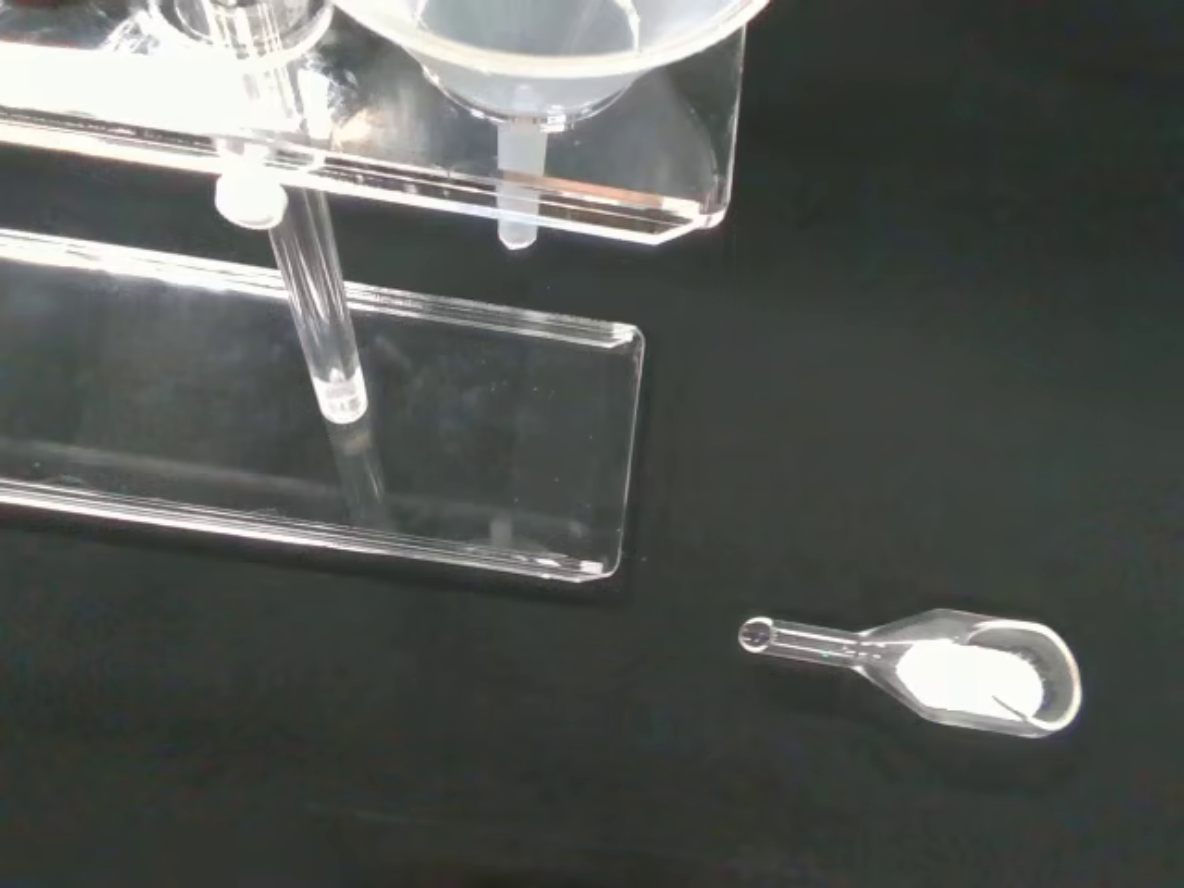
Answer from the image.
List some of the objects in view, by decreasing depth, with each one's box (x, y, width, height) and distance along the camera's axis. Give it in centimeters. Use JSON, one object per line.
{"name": "clear acrylic rack", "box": [0, 0, 766, 583], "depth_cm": 38.6}
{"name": "glass scoop with powder", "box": [740, 610, 342, 128], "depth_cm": 36.3}
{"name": "clear glass tube", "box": [270, 189, 98, 235], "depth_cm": 28.5}
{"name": "white plastic funnel", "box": [339, 0, 429, 248], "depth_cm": 17.8}

